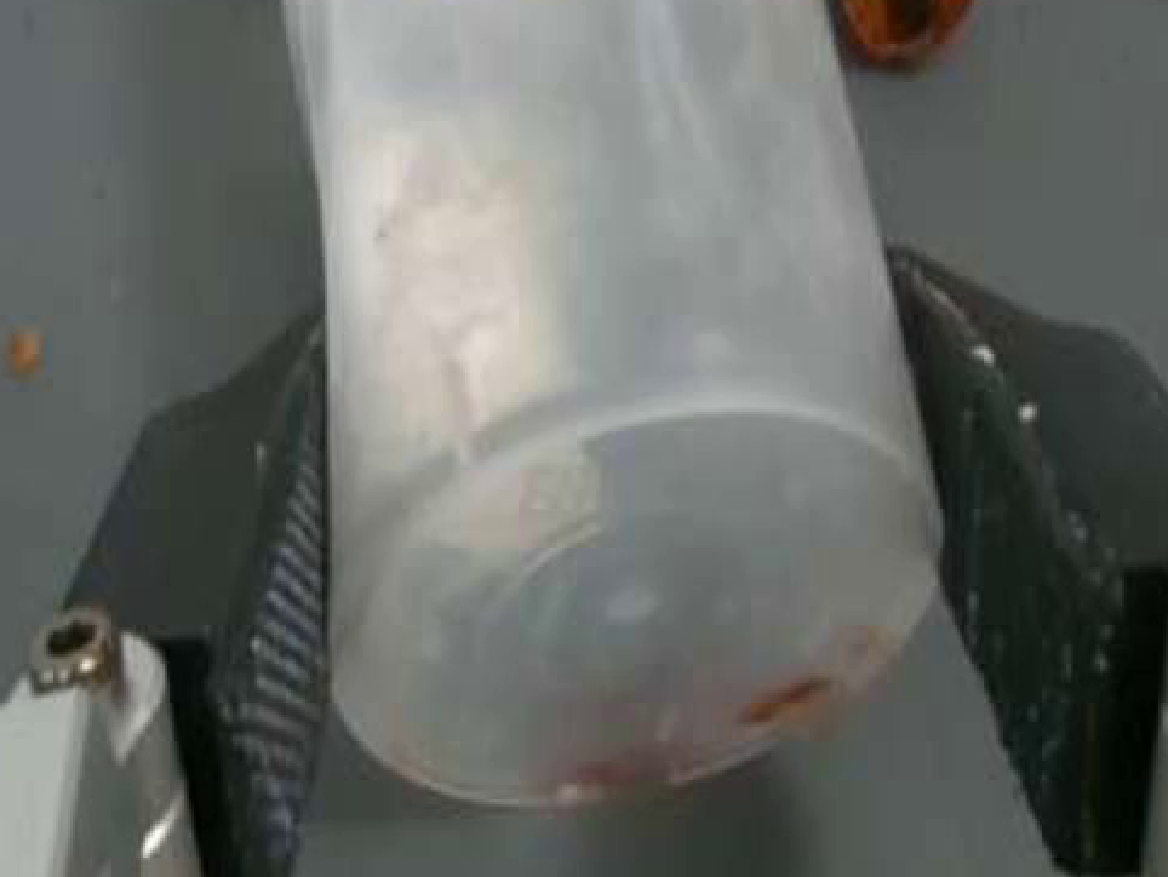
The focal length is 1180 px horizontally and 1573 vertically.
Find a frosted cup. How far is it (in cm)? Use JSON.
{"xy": [636, 514], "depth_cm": 9.3}
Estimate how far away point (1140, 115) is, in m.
0.200
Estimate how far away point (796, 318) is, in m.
0.098
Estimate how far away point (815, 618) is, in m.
0.102
